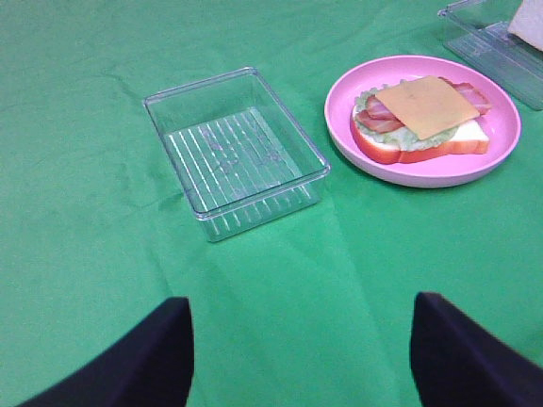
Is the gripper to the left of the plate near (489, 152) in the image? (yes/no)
yes
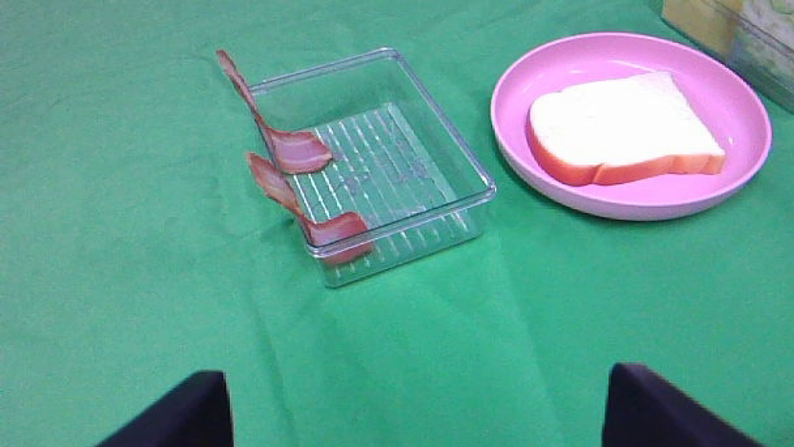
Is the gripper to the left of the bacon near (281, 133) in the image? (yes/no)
no
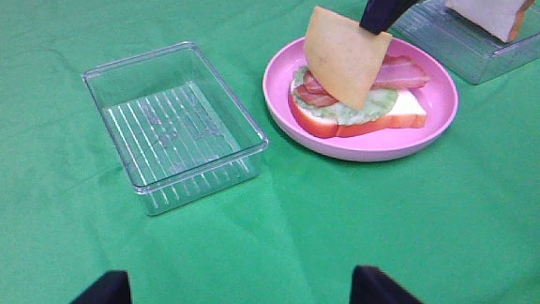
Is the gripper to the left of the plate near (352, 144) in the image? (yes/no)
yes
